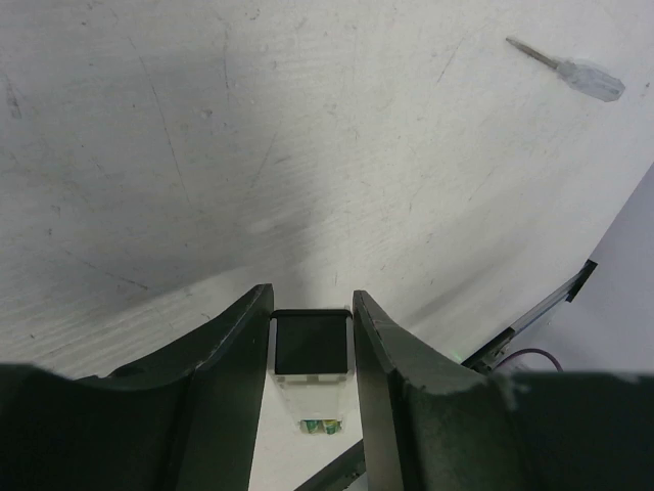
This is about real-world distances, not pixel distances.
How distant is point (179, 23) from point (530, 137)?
0.219m

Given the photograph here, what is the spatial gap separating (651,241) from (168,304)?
2.157 feet

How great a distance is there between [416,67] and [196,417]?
0.459 ft

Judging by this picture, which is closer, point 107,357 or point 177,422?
point 177,422

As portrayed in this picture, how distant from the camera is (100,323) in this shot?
13.2cm

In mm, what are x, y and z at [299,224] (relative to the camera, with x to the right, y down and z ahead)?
(-10, -10, 164)

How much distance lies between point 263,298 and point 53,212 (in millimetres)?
63

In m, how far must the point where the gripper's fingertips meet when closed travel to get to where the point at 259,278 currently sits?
0.029

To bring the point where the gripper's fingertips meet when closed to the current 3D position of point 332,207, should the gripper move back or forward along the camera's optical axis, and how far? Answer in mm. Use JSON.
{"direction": "forward", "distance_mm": 20}

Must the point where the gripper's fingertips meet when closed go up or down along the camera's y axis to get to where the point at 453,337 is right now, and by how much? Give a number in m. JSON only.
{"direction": "down", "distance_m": 0.070}

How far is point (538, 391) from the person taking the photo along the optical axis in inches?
1.28

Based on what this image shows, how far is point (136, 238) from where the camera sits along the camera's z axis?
122mm

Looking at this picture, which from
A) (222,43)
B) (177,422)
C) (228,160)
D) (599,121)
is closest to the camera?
(177,422)

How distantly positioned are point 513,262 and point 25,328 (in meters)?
0.371

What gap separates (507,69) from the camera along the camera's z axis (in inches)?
7.37

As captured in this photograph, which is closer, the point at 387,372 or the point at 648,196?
the point at 387,372

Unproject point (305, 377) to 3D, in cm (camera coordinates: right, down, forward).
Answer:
(-0.7, 4.2, 13.2)

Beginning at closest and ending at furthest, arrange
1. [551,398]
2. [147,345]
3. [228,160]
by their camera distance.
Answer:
[551,398] → [228,160] → [147,345]

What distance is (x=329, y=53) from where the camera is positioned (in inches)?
4.90

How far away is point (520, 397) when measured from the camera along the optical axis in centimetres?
3.2

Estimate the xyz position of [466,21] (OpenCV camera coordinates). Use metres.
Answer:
(0.054, -0.087, 0.152)

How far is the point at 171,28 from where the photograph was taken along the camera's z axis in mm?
94

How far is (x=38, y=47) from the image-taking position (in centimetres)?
8.2

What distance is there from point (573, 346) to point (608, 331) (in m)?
0.075

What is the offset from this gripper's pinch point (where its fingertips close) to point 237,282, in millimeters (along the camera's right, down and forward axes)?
(-30, -4, 12)

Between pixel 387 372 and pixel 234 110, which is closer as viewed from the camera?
pixel 387 372

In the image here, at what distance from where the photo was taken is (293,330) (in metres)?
0.134
